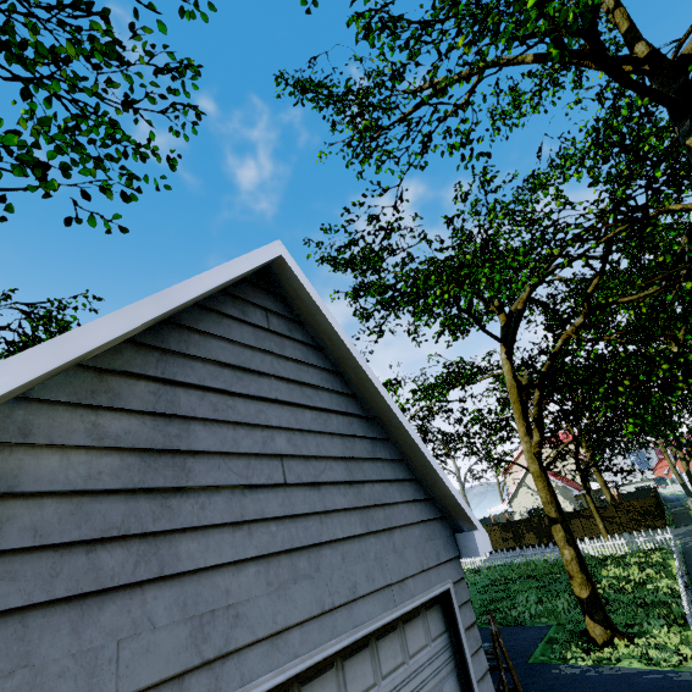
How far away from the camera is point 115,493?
2.27 m

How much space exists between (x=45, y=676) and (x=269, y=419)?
2016 millimetres

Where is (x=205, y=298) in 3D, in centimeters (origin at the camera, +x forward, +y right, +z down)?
(343, -122, -41)

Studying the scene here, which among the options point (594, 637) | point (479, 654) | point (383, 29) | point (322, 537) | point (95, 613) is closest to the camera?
point (95, 613)

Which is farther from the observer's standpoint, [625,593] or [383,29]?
[625,593]

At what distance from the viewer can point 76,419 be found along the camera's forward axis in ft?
7.45

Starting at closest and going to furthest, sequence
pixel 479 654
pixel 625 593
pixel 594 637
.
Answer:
pixel 479 654 < pixel 594 637 < pixel 625 593

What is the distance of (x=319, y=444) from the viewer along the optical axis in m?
3.82

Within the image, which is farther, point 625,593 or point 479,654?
point 625,593

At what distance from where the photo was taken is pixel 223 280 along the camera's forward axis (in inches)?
129

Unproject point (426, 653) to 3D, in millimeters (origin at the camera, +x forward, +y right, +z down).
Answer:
(3997, 849, 3242)

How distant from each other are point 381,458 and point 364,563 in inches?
47.9

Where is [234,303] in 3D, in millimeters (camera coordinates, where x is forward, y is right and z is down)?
(3702, -1042, -394)

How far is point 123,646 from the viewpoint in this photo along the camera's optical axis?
1.99m

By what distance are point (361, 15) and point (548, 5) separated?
259cm

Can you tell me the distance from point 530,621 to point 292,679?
13.4 metres

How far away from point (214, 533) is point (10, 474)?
1216 mm

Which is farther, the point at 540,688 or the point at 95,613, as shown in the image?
the point at 540,688

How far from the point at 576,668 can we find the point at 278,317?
10.8 metres

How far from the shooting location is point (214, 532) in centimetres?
263

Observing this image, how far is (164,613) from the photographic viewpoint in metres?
2.20

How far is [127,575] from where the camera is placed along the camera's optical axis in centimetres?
214

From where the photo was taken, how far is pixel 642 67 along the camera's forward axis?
6.55 meters
